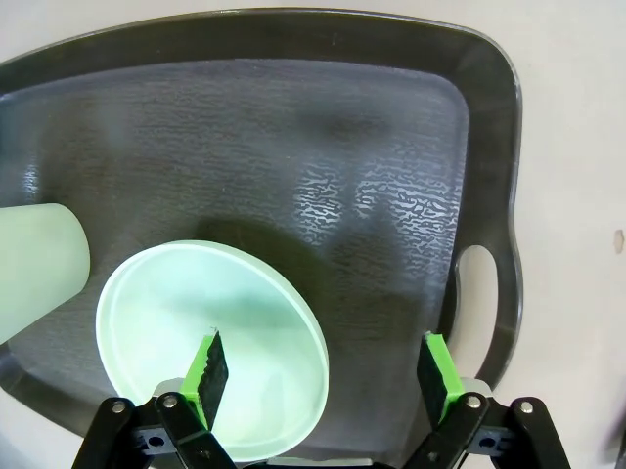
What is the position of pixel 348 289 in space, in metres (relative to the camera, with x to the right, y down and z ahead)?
(0.018, 0.025, 0.185)

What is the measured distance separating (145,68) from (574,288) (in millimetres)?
286

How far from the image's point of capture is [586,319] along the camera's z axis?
17.6 centimetres

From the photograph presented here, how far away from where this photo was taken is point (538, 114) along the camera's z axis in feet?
0.514

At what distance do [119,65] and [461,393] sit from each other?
23.5 centimetres

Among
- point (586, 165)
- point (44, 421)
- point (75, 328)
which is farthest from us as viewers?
point (44, 421)

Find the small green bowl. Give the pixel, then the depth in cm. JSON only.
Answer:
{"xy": [176, 304], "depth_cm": 17.4}

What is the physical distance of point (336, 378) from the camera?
0.198 metres

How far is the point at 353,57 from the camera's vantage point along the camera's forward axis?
6.18 inches

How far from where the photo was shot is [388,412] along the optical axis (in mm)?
199

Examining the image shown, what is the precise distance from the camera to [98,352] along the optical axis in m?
0.216

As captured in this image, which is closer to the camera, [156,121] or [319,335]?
[319,335]

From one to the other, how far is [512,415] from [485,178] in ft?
0.358

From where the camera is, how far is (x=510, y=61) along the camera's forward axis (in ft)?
0.421

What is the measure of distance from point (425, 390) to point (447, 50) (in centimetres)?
14.7

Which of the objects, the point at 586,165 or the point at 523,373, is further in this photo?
the point at 523,373

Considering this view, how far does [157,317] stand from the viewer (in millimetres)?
170

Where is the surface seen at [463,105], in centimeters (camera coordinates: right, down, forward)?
(7.5, -6.9, 15.8)
